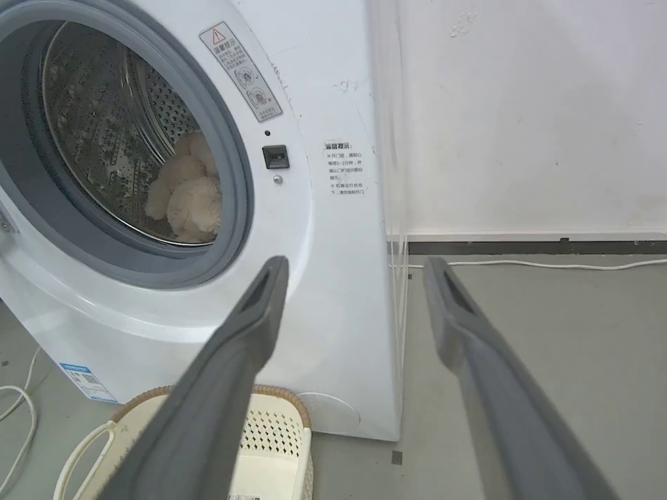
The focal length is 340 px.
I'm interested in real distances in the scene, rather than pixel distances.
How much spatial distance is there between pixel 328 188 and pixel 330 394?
318mm

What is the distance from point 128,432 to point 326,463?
0.299 m

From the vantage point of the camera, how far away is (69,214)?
1.554 feet

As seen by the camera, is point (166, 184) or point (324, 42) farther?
point (166, 184)

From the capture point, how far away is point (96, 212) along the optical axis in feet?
1.677

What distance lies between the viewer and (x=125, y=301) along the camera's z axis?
494 millimetres

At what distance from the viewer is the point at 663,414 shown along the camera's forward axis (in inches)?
20.12

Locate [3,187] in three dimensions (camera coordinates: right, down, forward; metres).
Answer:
(-0.412, -0.078, 0.422)

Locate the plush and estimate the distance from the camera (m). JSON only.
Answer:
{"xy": [185, 188], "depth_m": 0.633}

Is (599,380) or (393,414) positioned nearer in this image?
(393,414)

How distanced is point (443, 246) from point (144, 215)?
706 mm

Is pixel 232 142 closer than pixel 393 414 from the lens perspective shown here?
Yes

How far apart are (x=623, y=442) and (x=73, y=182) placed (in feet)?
3.006

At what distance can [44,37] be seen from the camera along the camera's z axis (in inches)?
14.49

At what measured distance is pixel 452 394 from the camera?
0.607 metres

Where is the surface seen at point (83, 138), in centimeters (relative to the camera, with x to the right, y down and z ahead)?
(-38.6, -17.3, 52.8)

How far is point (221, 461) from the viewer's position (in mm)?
61

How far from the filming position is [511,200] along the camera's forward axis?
2.646 feet

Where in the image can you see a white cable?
[563, 266]
